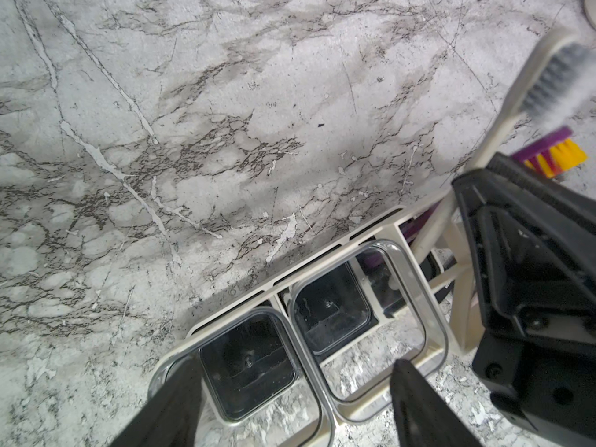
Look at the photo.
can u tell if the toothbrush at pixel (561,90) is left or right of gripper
right

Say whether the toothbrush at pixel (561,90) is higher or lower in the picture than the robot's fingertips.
higher

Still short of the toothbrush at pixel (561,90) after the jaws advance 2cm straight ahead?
yep

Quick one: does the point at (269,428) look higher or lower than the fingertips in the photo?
lower

